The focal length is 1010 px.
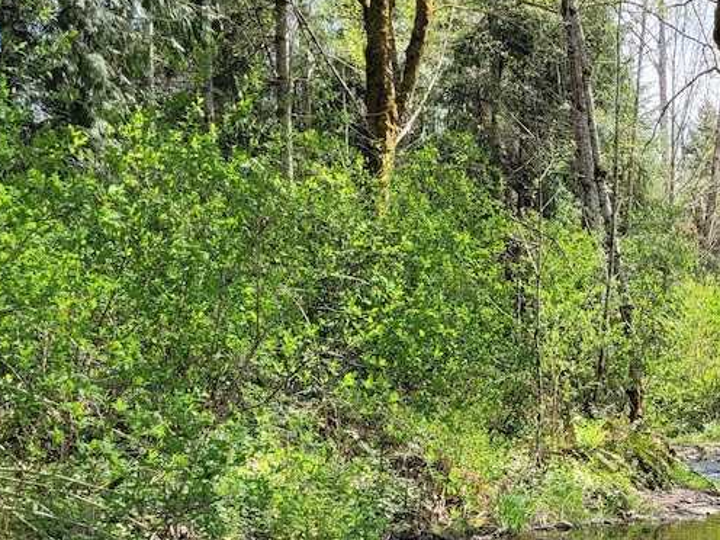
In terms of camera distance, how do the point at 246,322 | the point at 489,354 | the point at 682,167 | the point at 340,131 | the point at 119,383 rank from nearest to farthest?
the point at 119,383 < the point at 246,322 < the point at 489,354 < the point at 340,131 < the point at 682,167

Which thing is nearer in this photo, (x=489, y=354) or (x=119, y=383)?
(x=119, y=383)

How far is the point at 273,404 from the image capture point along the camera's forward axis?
8.82 metres

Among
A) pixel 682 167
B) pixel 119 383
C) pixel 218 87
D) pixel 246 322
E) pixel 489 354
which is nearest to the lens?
pixel 119 383

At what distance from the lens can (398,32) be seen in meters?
22.7

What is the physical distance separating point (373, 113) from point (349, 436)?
20.7 ft

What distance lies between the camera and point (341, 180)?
10207 millimetres

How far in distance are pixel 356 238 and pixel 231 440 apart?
466 cm

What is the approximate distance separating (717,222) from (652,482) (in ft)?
79.6

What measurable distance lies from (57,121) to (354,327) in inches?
304

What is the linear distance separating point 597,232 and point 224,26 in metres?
9.38

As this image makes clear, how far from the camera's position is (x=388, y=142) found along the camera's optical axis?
14915 mm

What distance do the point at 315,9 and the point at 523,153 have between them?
18.2 ft

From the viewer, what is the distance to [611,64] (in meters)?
22.3

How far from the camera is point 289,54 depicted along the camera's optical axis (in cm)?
2073

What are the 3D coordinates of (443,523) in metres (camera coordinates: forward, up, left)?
(10.98, -2.81, -0.91)

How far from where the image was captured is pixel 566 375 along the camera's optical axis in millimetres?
13885

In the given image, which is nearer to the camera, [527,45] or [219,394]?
[219,394]

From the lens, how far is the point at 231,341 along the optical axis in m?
7.06

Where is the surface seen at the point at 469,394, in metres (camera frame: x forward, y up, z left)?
(12.35, -1.53, -1.35)

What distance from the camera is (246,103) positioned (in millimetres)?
8399

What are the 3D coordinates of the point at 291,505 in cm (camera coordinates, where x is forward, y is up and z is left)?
(773, -180, 52)

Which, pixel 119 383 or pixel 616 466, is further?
pixel 616 466
